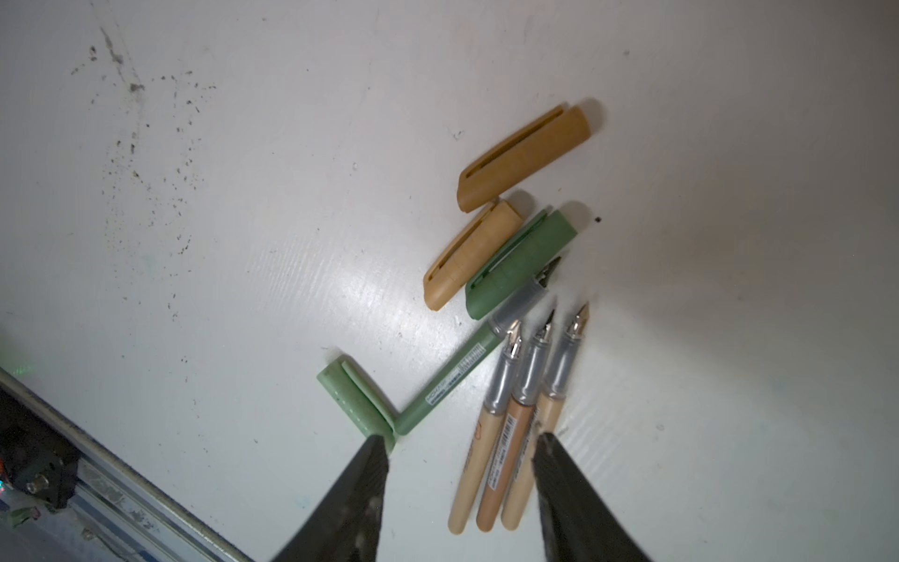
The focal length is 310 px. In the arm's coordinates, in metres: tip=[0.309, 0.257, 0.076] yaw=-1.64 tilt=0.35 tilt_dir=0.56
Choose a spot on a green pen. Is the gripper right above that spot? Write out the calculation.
Green pen: pixel (457, 374)
Where the gripper would land: (482, 361)
Gap right in the picture: about -0.013 m
Gap up in the picture: about -0.007 m
Picture right, in the arm's axes = (cos(yaw), sin(yaw)) = (cos(-1.64), sin(-1.64)) = (-0.069, -0.998)
Picture up, in the arm's axes = (-sin(yaw), cos(yaw)) = (0.998, -0.069)
Move = gap right * picture right + gap up * picture up = -0.013 * (-0.069, -0.998) + (-0.007) * (0.998, -0.069) = (-0.006, 0.013) m
Target = tip + move = (0.309, 0.257) + (-0.006, 0.013) = (0.303, 0.270) m
Distance to move = sqrt((-0.006)^2 + 0.013^2) = 0.014 m
Lined up (within 0.02 m)? 0.014 < 0.02, so yes
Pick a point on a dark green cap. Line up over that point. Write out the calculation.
Dark green cap: pixel (520, 262)
Where the gripper would land: (482, 361)
Gap right in the picture: about 0.016 m
Gap up in the picture: about 0.046 m
Picture right, in the arm's axes = (cos(yaw), sin(yaw)) = (cos(-1.64), sin(-1.64)) = (-0.069, -0.998)
Picture up, in the arm's axes = (-sin(yaw), cos(yaw)) = (0.998, -0.069)
Move = gap right * picture right + gap up * picture up = 0.016 * (-0.069, -0.998) + 0.046 * (0.998, -0.069) = (0.045, -0.019) m
Target = tip + move = (0.309, 0.257) + (0.045, -0.019) = (0.354, 0.238) m
Distance to move = sqrt(0.045^2 + (-0.019)^2) = 0.049 m
Already lined up (within 0.02 m)? 0.049 >= 0.02, so no
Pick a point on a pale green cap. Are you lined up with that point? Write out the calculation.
Pale green cap: pixel (353, 403)
Where the gripper would land: (482, 361)
Gap right in the picture: about -0.071 m
Gap up in the picture: about -0.030 m
Picture right, in the arm's axes = (cos(yaw), sin(yaw)) = (cos(-1.64), sin(-1.64)) = (-0.069, -0.998)
Picture up, in the arm's axes = (-sin(yaw), cos(yaw)) = (0.998, -0.069)
Move = gap right * picture right + gap up * picture up = -0.071 * (-0.069, -0.998) + (-0.030) * (0.998, -0.069) = (-0.025, 0.073) m
Target = tip + move = (0.309, 0.257) + (-0.025, 0.073) = (0.284, 0.330) m
Distance to move = sqrt((-0.025)^2 + 0.073^2) = 0.077 m
Lined up (within 0.02 m)? 0.077 >= 0.02, so no
